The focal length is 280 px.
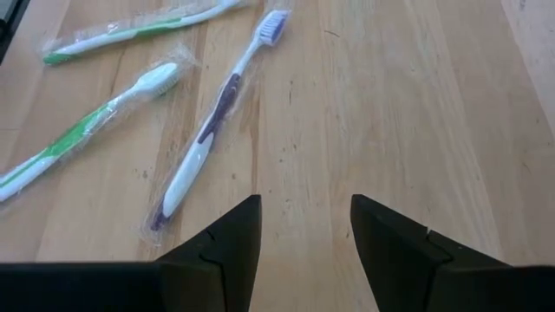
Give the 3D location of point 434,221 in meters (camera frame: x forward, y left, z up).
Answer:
(0.162, -0.090, -0.037)

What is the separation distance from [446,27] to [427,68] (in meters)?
0.042

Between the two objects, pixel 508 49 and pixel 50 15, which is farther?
pixel 50 15

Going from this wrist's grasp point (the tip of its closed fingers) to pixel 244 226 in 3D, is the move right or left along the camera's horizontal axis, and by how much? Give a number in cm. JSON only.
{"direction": "left", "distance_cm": 2.0}

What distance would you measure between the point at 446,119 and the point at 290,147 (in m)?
0.105

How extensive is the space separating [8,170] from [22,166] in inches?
0.93

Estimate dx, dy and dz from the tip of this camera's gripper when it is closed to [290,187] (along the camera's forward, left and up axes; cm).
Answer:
(6.8, 0.3, 0.0)

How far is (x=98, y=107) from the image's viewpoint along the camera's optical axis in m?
0.215

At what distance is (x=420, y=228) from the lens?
0.248ft

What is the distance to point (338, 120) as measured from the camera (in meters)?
0.191

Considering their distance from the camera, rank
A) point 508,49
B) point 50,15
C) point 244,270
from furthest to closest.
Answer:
1. point 50,15
2. point 508,49
3. point 244,270

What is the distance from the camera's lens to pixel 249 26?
0.230 m

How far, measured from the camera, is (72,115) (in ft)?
0.704

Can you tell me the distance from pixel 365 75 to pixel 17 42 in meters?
0.304

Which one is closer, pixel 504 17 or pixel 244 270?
pixel 244 270

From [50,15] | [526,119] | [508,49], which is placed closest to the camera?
[526,119]

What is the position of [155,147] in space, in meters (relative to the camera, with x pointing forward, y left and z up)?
(0.197, 0.087, 0.007)

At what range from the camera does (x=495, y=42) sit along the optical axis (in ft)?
0.663

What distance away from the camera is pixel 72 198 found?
0.189m

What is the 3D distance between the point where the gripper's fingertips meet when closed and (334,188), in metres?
0.070

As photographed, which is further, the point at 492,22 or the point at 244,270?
the point at 492,22

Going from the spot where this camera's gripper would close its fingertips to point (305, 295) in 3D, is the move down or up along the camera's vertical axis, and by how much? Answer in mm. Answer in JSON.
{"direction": "down", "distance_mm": 58}

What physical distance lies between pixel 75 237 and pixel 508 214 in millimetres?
265

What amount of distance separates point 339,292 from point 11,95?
291 mm

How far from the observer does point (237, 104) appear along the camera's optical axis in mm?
204

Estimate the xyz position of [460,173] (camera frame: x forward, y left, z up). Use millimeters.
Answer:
(170, -111, -10)

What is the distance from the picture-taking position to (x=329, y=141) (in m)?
0.186
